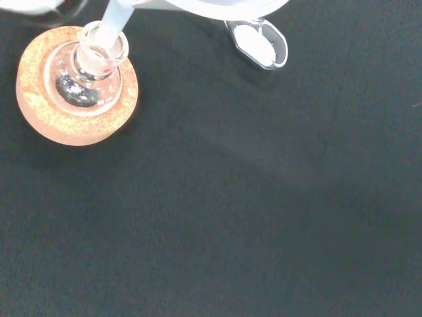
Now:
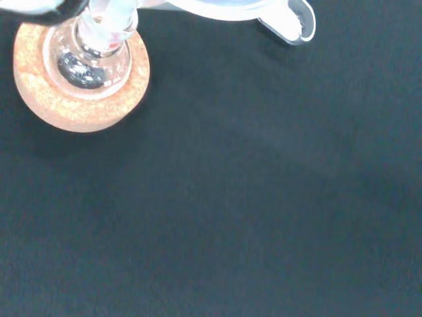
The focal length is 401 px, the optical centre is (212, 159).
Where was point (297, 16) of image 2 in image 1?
[271, 44]
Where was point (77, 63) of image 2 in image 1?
[73, 84]
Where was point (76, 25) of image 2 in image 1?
[75, 52]
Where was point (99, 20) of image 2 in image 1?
[95, 49]
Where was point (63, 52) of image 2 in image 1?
[62, 74]
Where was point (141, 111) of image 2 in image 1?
[130, 127]
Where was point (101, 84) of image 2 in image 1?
[95, 103]
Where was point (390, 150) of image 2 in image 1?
[358, 166]
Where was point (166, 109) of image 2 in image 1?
[152, 126]
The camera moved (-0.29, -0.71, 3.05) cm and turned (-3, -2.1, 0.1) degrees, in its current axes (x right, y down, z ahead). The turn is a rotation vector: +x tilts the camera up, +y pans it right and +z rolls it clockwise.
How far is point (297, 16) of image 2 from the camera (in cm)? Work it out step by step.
In image 1: (271, 44)
Lens distortion: small
With the camera's turn undone = (271, 44) rotated by (3, 2.1, -0.1) degrees = (287, 20)
Disparity in x = 287 - 297 = -10 px
Pixels from centre = 287 - 212 = 75 px
Depth = (focal length * move right - pixels from centre * move ahead) / disparity = (401 * (-0.29) - 75 * 3.05) / (-10) = (-116.29 - 228.75) / (-10) = -345.04 / (-10) = 34.5 cm
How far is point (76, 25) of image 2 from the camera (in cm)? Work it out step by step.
In image 1: (75, 52)
Lens distortion: small
With the camera's turn undone = (75, 52) rotated by (3, 2.1, -0.1) degrees = (89, 31)
Disparity in x = 89 - 76 = 13 px
Pixels from centre = 89 - 212 = -123 px
Depth = (focal length * move right - pixels from centre * move ahead) / disparity = (401 * (-0.29) - (-123) * 3.05) / 13 = (-116.29 - (-375.15)) / 13 = 258.86 / 13 = 19.9 cm
